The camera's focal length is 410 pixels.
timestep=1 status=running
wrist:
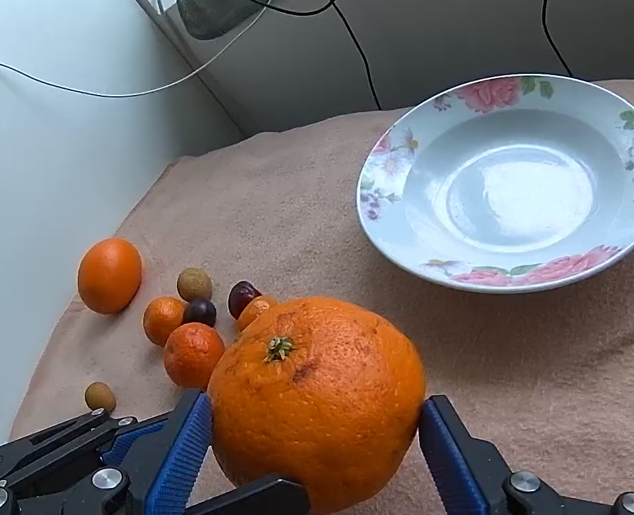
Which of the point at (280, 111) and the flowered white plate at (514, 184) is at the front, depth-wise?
The flowered white plate at (514, 184).
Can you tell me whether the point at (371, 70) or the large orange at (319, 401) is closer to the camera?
The large orange at (319, 401).
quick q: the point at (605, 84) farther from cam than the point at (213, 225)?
No.
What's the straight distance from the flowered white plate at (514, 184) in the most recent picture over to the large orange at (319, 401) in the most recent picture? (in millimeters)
185 mm.
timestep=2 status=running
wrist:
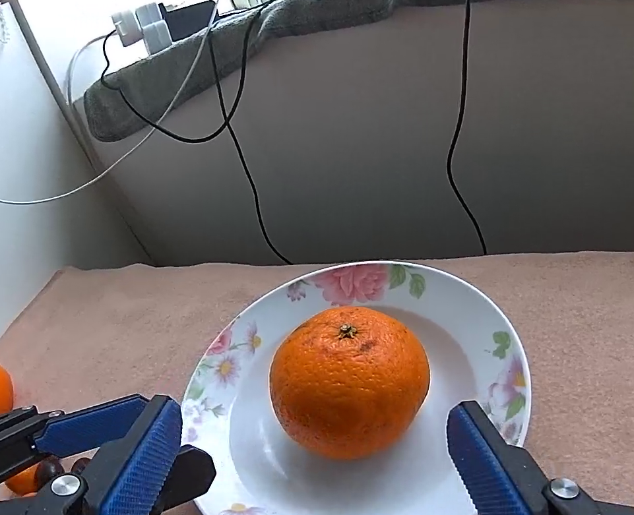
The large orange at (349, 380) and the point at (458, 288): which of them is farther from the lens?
The point at (458, 288).
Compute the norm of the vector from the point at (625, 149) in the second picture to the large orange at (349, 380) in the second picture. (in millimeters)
352 mm.
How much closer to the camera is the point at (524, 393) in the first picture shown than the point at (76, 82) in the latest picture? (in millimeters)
328 mm.
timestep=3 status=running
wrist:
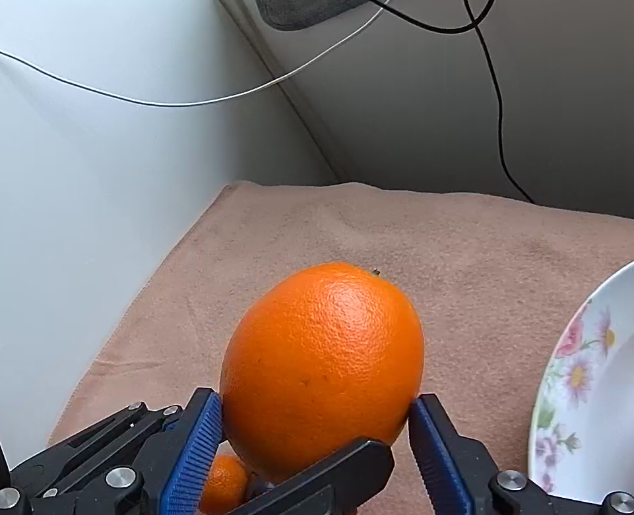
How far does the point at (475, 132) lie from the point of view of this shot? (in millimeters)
372 mm.
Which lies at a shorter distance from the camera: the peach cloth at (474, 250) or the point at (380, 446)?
The point at (380, 446).
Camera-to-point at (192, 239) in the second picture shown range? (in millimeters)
563 mm.
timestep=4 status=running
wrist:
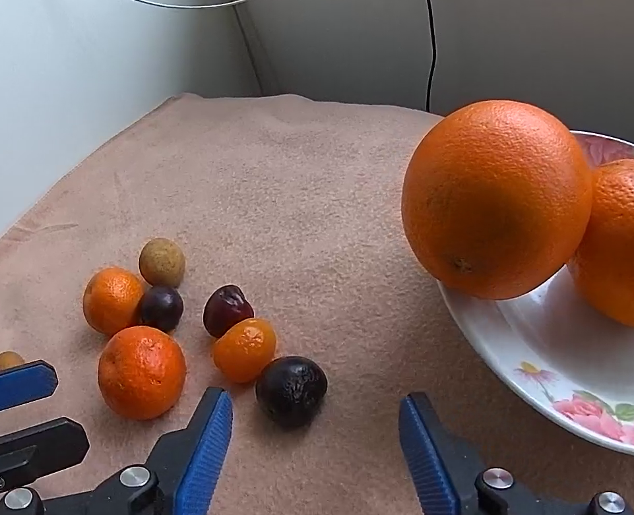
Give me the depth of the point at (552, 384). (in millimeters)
113 mm.
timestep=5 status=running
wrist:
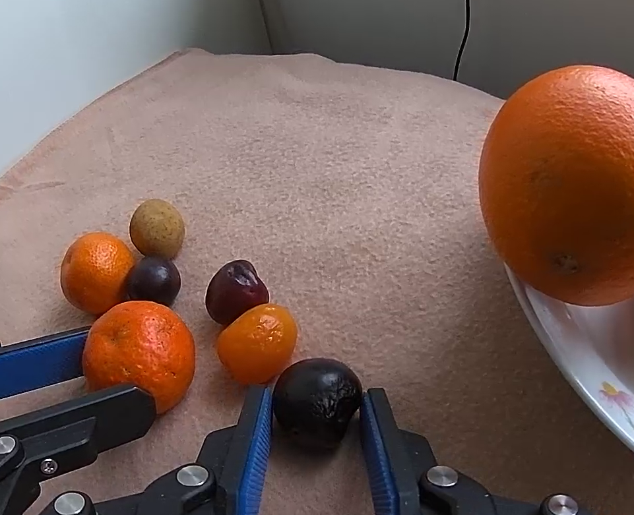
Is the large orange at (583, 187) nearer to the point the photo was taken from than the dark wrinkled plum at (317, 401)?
Yes.
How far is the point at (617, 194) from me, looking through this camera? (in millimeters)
69 mm.
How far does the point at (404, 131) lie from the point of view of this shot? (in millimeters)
218 mm.
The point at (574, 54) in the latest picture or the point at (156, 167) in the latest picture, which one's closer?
The point at (156, 167) in the latest picture.
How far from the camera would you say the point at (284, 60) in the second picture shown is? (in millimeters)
357 mm.
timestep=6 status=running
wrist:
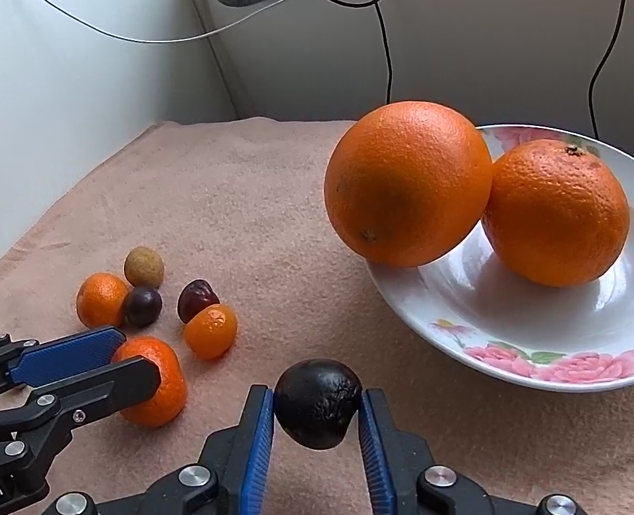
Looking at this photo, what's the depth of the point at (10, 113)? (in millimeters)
312 mm.
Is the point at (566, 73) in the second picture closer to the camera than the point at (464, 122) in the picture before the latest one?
No.
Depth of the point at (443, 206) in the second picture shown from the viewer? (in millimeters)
402 mm.
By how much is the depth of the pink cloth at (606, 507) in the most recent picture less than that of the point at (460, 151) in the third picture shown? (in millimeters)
308 mm.
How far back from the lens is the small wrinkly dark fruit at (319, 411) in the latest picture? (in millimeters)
107 mm.
